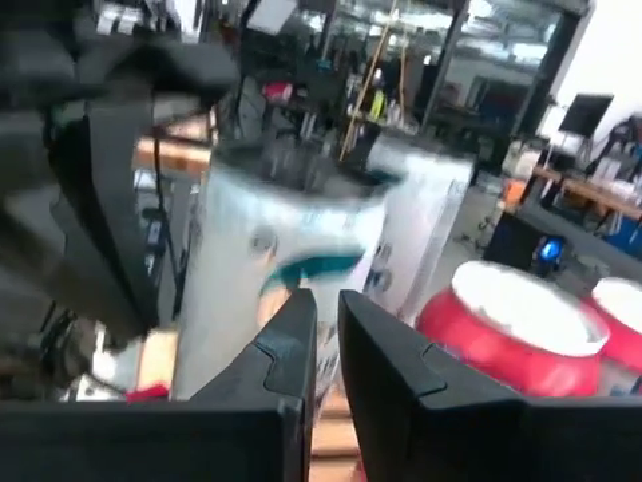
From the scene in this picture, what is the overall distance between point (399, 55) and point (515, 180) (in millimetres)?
1809

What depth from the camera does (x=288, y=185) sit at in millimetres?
111

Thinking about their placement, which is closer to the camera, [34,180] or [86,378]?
[34,180]

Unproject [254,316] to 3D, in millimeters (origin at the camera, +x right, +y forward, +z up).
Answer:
(-18, 117, -20)

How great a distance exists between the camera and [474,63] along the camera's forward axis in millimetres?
4613

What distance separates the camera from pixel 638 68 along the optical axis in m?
3.642

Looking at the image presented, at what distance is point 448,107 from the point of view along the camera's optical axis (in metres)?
4.720

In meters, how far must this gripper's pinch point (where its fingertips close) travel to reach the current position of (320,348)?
0.019

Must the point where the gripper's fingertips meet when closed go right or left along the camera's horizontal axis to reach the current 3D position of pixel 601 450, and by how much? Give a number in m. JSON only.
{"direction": "right", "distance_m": 0.019}

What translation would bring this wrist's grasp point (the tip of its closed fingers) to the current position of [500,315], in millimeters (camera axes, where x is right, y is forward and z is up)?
(57, 41, -7)

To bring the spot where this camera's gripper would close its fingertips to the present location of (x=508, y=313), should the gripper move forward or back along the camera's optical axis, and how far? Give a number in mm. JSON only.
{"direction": "forward", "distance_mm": 43}

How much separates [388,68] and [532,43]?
5.610ft

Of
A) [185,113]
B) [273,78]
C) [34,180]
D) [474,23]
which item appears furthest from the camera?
[474,23]

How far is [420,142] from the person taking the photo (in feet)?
0.772

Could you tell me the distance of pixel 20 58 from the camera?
124 mm

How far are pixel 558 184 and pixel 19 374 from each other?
3645 mm

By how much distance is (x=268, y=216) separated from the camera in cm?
10.7

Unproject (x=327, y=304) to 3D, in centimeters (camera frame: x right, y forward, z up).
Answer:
(0.1, 12.0, -1.7)

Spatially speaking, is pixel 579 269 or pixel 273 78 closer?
pixel 579 269

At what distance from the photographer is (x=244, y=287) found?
11.5 centimetres

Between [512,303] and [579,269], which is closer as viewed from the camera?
[512,303]

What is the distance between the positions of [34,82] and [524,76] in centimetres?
521.3

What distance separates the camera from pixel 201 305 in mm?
124

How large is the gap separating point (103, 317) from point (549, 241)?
3.318 m

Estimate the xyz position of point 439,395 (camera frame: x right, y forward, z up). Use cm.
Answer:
(1.6, 6.0, -2.1)

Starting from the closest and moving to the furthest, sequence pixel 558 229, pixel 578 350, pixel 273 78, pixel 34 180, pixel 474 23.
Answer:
pixel 34 180 → pixel 578 350 → pixel 558 229 → pixel 273 78 → pixel 474 23

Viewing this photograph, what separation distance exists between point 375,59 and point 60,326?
4.031 metres
